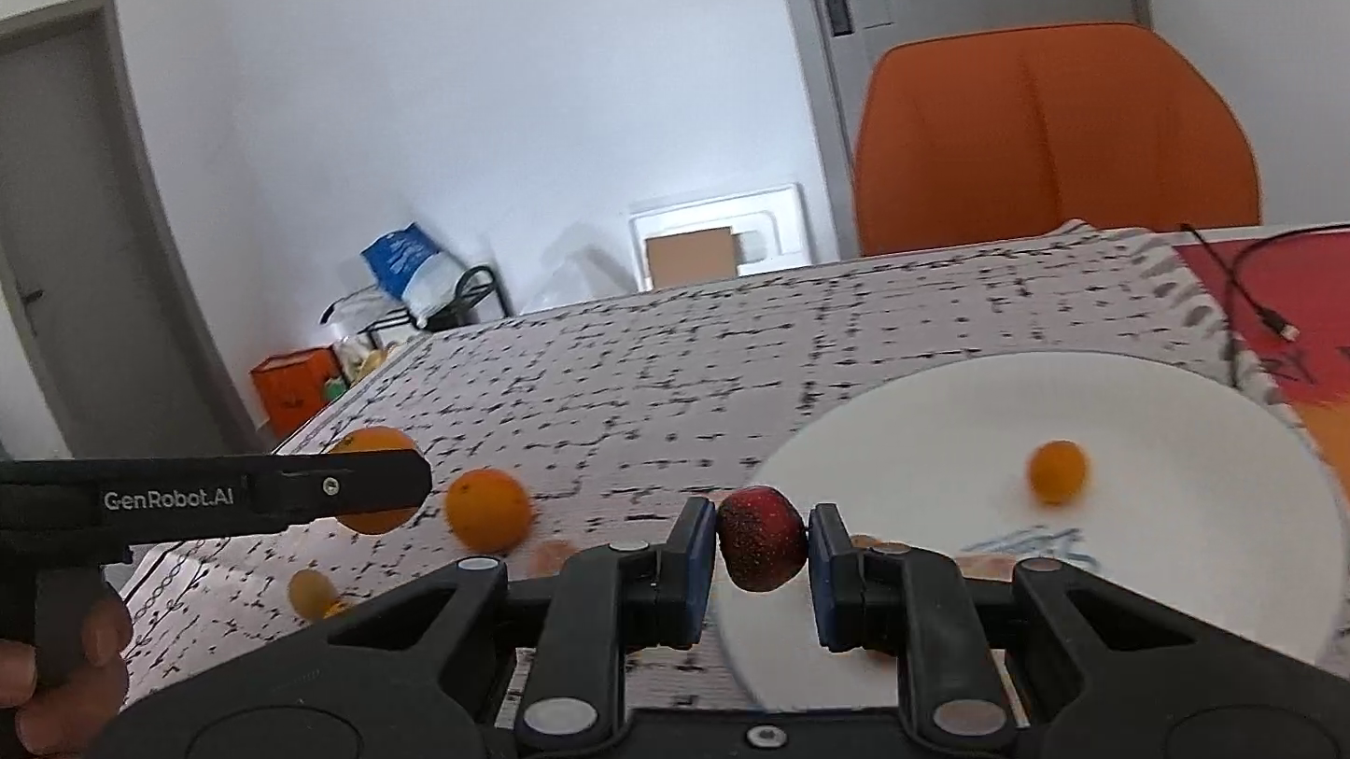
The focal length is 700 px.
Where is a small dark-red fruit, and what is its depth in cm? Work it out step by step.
Location: (762, 539)
Endpoints: (750, 487), (775, 588)
Apparent size = √((775 − 750)² + (588 − 487)²) = 104 px
Actual size ≈ 1.9 cm
Depth = focal length × actual size ÷ apparent size = 700 × 1.9 ÷ 104 = 12.8 cm
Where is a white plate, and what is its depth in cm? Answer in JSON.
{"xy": [1215, 443], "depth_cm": 21.6}
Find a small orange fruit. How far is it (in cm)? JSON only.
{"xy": [1058, 471], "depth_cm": 23.7}
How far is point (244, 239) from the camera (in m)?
2.072
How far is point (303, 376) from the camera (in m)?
2.063
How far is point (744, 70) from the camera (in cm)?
162.0
